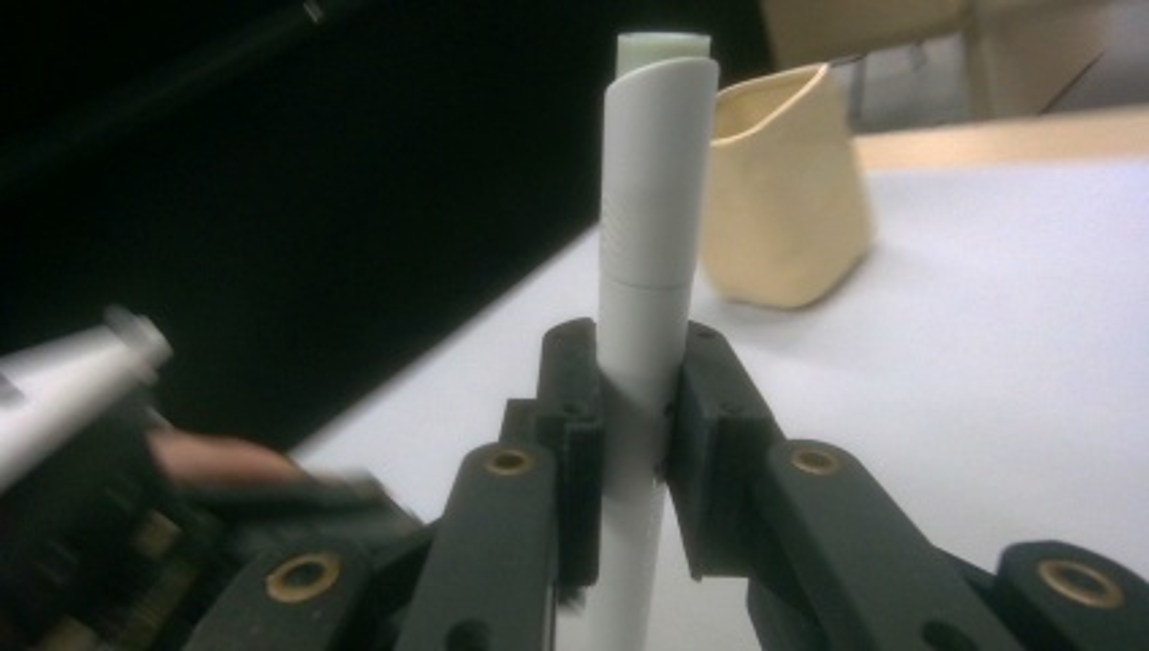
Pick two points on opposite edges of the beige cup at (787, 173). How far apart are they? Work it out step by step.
Real size: about 13.1 cm
Edge pixels: (787, 71), (787, 305)
Size in pixels = 305 - 71 = 234 px
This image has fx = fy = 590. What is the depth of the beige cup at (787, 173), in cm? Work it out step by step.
Depth = focal length * real size / size in pixels = 590 * 13.1 / 234 = 33.0 cm
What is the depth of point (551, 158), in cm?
76.5
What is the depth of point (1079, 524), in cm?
18.5
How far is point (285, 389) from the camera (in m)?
0.62
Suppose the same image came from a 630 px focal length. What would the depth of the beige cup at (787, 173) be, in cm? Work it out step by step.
Depth = focal length * real size / size in pixels = 630 * 13.1 / 234 = 35.3 cm
